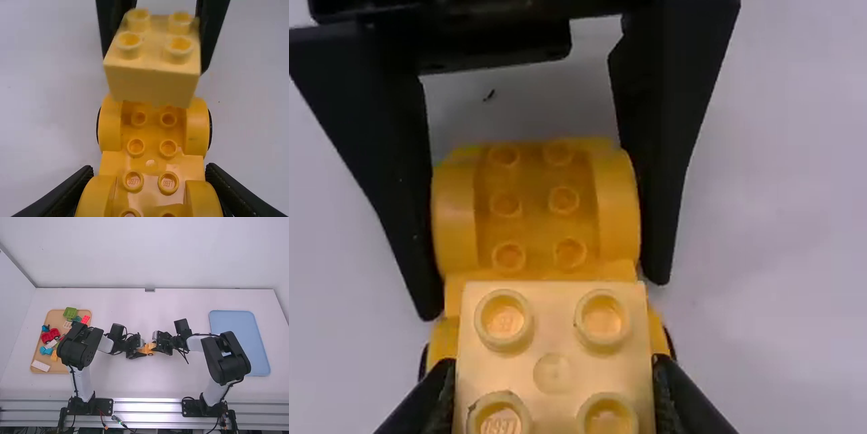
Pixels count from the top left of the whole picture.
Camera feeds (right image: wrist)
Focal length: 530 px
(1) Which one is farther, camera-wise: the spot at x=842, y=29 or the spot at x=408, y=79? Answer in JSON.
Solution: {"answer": "spot at x=842, y=29"}
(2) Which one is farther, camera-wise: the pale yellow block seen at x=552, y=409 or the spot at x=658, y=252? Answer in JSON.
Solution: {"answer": "spot at x=658, y=252"}
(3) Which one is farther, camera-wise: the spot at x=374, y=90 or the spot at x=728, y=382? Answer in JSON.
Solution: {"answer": "spot at x=728, y=382"}
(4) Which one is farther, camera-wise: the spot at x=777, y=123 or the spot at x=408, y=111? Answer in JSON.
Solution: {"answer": "spot at x=777, y=123"}
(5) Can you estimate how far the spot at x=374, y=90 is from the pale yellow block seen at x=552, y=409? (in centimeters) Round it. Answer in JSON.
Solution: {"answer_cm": 8}
